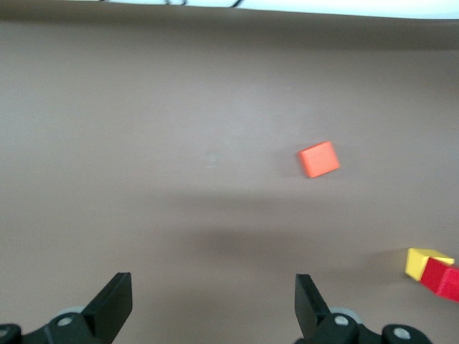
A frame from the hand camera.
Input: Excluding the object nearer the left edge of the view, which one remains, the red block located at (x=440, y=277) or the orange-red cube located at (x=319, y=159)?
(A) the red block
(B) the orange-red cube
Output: A
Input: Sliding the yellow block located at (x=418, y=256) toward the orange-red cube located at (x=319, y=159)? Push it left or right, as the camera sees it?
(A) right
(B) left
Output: B
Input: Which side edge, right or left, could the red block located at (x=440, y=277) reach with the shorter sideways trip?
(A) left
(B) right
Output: B
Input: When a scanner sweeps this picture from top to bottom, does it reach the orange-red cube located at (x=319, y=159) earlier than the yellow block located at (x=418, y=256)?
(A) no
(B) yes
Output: B
